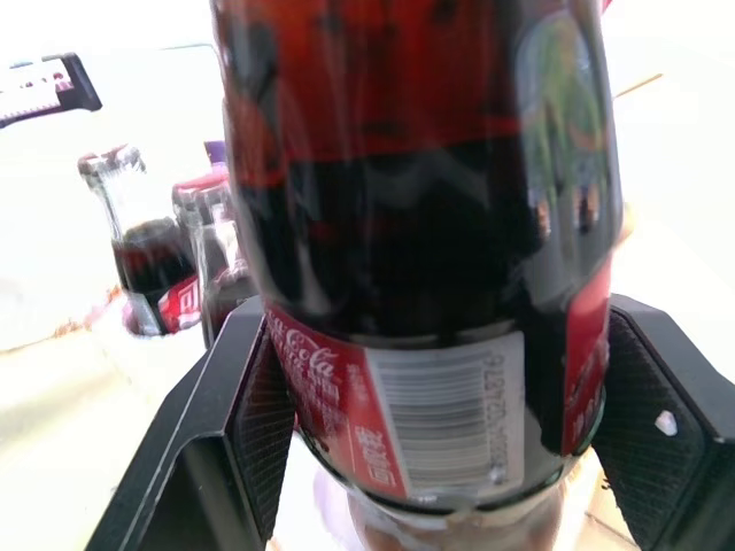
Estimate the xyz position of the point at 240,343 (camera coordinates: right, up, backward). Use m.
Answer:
(-0.019, -0.011, -0.070)

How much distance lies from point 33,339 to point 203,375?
394 millimetres

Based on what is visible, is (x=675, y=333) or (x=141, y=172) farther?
(x=141, y=172)

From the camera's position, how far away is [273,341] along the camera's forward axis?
0.068 m

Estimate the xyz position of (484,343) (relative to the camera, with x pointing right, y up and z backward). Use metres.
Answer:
(0.014, -0.008, -0.053)

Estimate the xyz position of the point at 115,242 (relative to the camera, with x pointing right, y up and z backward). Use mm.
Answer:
(-124, 16, -226)

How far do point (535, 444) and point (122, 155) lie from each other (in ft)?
0.717

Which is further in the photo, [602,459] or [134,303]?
[134,303]

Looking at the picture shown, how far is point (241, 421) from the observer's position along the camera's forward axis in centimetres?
6.0

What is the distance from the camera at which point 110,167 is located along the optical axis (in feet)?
0.683

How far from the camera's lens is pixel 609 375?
7.3cm

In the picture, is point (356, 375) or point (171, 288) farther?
point (171, 288)

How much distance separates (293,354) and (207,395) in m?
0.013

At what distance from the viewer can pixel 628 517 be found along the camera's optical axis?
0.068 metres

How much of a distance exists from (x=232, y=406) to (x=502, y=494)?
40 mm

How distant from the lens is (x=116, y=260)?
0.232 metres

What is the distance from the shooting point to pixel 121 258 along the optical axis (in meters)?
0.230

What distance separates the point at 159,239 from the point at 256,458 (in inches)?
7.76

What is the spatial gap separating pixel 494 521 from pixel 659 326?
39 millimetres

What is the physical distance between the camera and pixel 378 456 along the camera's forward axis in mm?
61

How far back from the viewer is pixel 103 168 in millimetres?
206
